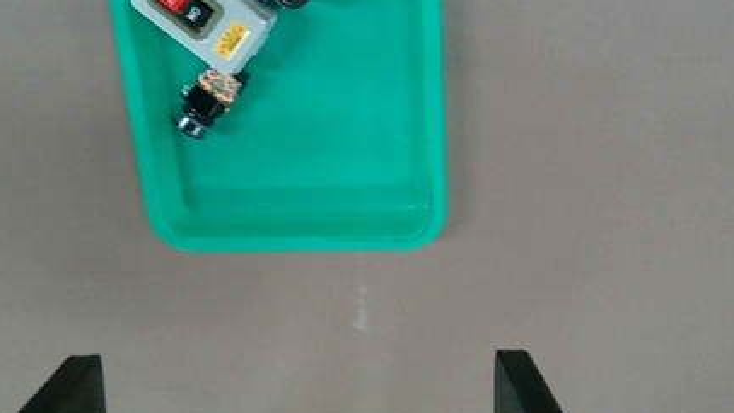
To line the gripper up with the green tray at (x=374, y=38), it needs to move 3.4 cm to the right.
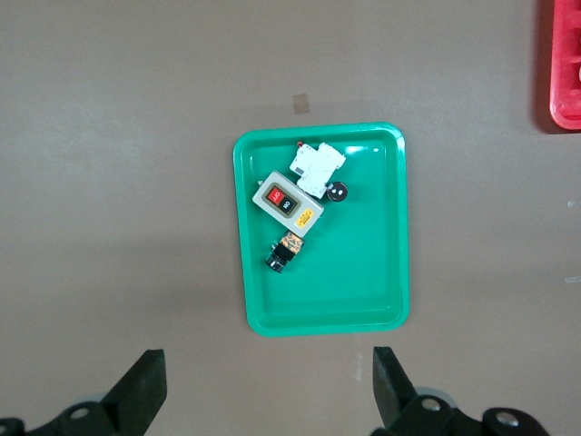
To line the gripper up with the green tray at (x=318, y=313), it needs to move 5.2 cm to the right.
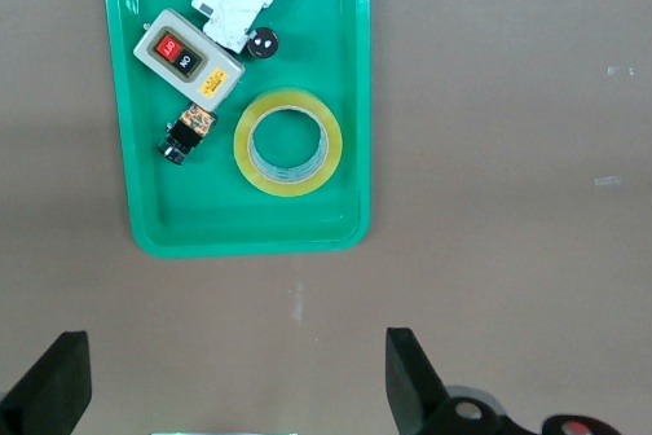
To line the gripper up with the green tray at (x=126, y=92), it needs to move 14.1 cm to the left.
